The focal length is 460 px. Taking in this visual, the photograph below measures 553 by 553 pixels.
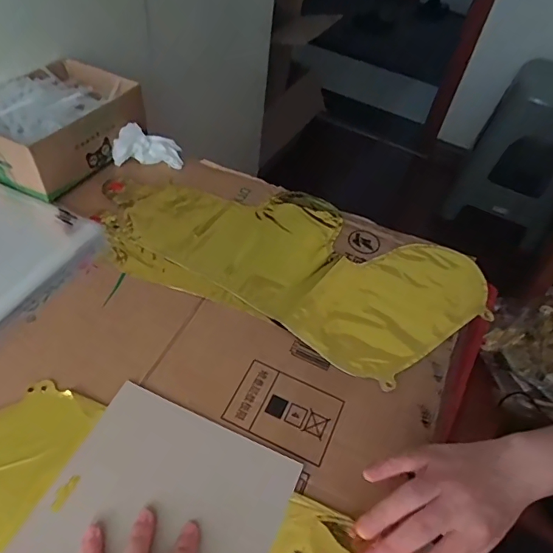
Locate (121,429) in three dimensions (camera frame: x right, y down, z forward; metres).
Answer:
(-0.125, 0.124, 0.363)

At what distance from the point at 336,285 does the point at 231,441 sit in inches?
8.14

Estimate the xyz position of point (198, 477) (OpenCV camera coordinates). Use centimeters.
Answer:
(-6.1, 15.7, 34.8)

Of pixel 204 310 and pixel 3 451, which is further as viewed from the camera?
pixel 204 310

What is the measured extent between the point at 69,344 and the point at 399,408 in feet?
1.00

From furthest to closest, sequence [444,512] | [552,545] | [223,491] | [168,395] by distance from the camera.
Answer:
[552,545] → [168,395] → [223,491] → [444,512]

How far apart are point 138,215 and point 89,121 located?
4.85 inches

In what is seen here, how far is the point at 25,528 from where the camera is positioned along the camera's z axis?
1.012ft

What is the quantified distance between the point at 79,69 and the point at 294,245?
38.7cm

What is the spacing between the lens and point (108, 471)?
34.0 cm

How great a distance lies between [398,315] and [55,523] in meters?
0.36

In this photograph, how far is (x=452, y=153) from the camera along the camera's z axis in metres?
2.35

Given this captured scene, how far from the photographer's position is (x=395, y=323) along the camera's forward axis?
48.6 cm

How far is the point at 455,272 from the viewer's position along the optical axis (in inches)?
21.13

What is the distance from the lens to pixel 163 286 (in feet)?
1.53

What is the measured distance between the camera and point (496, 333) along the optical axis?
0.94 meters

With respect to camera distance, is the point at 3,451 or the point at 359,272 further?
the point at 359,272

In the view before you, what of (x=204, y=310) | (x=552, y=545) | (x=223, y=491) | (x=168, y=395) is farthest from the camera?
(x=552, y=545)

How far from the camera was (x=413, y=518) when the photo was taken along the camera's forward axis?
30.8 centimetres

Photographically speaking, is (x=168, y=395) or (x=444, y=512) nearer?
(x=444, y=512)

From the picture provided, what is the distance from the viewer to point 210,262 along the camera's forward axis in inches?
19.49

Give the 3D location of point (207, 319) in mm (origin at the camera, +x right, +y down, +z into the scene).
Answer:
(-67, 42, 445)

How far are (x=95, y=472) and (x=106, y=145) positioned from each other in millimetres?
399
